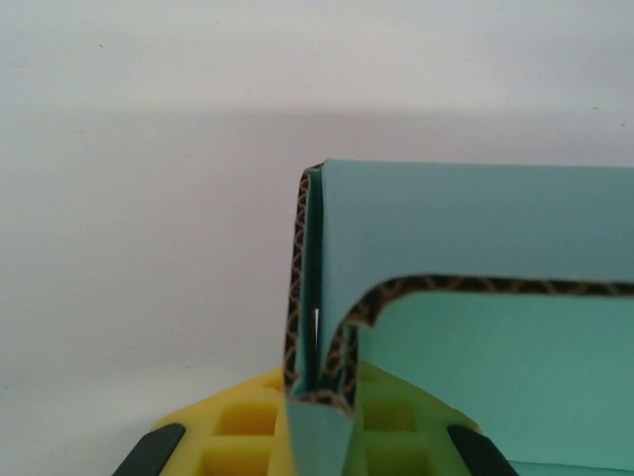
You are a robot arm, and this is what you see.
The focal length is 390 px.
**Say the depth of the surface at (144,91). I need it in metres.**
It's 0.237 metres away.

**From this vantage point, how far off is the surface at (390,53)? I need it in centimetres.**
The camera is 30.0 centimetres from the surface at (390,53).

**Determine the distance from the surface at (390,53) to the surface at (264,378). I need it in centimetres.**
It comes to 28.7 centimetres.

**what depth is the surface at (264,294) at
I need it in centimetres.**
20.9 centimetres, roughly.

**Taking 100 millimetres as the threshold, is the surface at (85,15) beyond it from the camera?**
Yes.

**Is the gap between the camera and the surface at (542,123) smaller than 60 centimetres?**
Yes.

